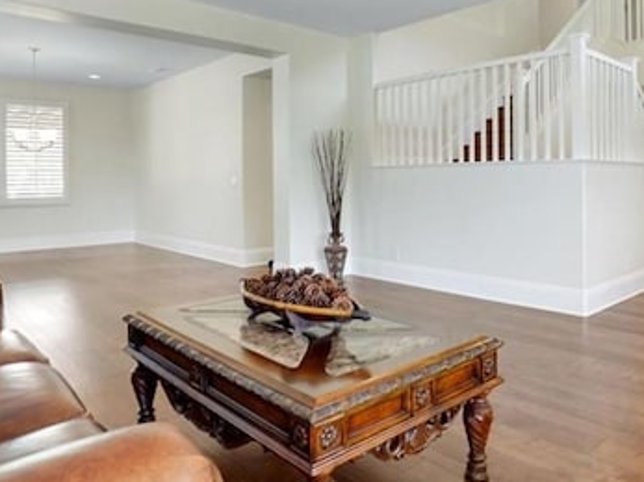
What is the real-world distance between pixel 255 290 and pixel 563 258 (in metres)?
2.92

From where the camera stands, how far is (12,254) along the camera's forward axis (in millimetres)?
8842

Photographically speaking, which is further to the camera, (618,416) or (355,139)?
(355,139)

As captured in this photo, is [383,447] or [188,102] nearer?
[383,447]

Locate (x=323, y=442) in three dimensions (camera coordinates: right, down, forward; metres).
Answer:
(0.02, 0.51, 1.46)

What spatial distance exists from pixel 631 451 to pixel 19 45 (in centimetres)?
734

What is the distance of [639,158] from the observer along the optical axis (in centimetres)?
483

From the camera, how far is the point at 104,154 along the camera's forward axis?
32.4 feet

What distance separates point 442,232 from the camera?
519cm

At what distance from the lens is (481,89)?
4822 mm

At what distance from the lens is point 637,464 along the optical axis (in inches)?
77.0

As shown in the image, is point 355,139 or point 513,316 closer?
point 513,316

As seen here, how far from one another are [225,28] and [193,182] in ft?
11.4

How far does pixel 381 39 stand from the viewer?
241 inches

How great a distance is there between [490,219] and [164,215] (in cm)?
599

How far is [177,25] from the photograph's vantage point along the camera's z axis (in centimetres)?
494

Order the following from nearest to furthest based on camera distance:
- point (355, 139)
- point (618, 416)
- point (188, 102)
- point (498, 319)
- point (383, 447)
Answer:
point (383, 447)
point (618, 416)
point (498, 319)
point (355, 139)
point (188, 102)

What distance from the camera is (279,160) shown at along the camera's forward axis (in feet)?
19.6

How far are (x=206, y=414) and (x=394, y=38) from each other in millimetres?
5395

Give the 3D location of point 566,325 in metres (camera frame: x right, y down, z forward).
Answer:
(1.79, 0.62, 3.78)

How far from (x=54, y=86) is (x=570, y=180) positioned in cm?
834

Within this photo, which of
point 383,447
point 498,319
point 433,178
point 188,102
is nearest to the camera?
point 383,447

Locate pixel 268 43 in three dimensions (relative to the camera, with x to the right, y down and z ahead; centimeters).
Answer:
(-52, -202, 552)
